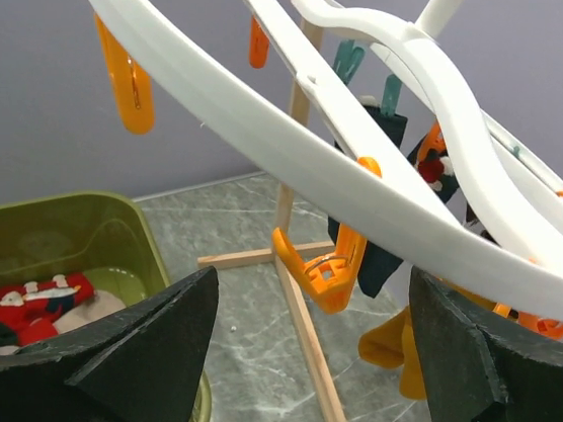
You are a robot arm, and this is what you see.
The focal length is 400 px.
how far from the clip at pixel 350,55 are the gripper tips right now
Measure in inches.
6.2
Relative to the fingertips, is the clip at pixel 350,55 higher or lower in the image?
higher
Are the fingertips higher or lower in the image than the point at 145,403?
higher
